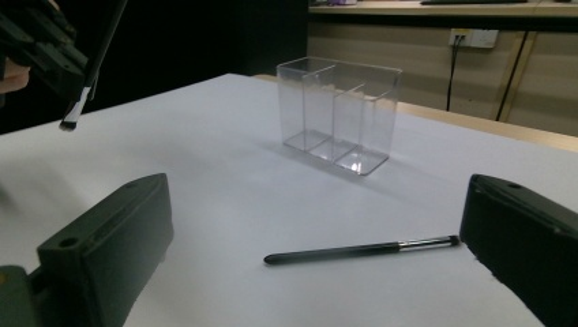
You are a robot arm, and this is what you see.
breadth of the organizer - 13.3 centimetres.
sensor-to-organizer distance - 29.3 centimetres.
